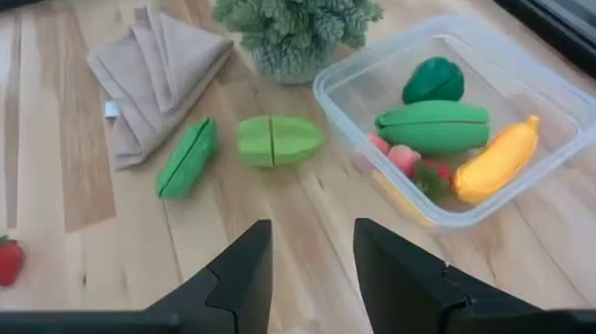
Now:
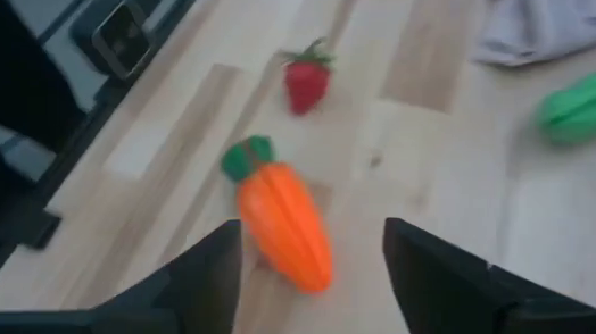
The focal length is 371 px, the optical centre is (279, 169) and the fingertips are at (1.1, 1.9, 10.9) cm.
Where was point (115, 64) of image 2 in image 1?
out of view
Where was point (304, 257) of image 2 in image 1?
out of view
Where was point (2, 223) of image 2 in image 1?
out of view
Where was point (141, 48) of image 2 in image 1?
out of view
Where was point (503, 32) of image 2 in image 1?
[122, 145]
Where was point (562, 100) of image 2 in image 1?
[163, 176]
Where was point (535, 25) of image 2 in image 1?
[134, 134]
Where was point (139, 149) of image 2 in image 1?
out of view
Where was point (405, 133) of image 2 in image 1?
[95, 247]
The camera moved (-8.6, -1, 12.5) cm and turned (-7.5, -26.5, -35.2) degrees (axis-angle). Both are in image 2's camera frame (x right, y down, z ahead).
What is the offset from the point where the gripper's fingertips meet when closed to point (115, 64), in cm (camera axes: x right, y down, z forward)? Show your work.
Match in image 1: out of view, so can't triangulate
Estimated depth: about 27.1 cm
Right of the camera: about -12.1 cm
Down from the camera: about -7.8 cm
From the fingertips = (right, down, depth) - fingertips = (-12.1, -7.8, 27.1) - (1.1, 1.9, 10.9) = (-13.2, -9.7, 16.2) cm
Between the fingers? no
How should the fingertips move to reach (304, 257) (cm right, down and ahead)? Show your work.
Match in image 1: out of view, so can't triangulate
Estimated depth: about 17.8 cm
Right of the camera = (x - centre x) * depth / focal length = (304 - 279) * 17.8 / 371 = 1.2 cm
Down from the camera = (y - centre y) * depth / focal length = (257 - 169) * 17.8 / 371 = 4.2 cm
From the fingertips = (right, down, depth) - fingertips = (1.2, 4.2, 17.8) - (1.1, 1.9, 10.9) = (0.1, 2.3, 6.9) cm
Between the fingers? no
